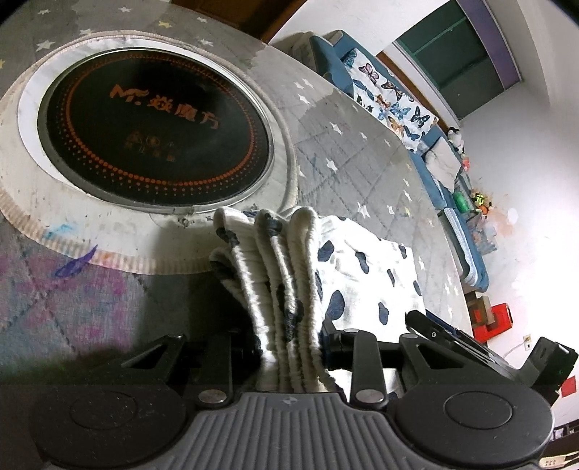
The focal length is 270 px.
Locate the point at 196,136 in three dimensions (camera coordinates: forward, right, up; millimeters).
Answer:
(212, -83, 105)

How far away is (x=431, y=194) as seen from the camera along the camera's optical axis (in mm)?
2194

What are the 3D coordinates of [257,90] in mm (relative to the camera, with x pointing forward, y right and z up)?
(307, -44, 218)

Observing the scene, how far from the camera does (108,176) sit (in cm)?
14.6

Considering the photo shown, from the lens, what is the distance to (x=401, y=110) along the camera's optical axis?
2001 mm

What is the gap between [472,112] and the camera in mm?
2779

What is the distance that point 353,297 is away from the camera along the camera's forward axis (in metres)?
0.19

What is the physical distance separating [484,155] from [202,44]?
3.66m

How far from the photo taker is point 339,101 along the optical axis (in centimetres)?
50.0

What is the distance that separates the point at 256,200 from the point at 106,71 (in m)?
0.21

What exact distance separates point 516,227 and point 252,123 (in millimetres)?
3250

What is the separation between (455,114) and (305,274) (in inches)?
161.01

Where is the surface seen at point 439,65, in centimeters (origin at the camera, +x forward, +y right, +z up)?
(227.8, 179.0, 229.0)

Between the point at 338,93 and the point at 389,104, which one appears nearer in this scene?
the point at 338,93

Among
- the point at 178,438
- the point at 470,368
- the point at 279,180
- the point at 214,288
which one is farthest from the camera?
the point at 279,180

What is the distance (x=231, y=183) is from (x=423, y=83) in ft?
10.59

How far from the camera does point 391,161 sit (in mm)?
527

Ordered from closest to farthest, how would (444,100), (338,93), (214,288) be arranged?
(214,288) < (338,93) < (444,100)

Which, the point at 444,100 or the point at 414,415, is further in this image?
the point at 444,100

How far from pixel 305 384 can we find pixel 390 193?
0.39 metres

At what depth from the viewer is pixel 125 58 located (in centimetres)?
18.8

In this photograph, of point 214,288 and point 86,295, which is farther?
point 214,288

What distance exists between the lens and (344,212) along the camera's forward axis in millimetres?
300
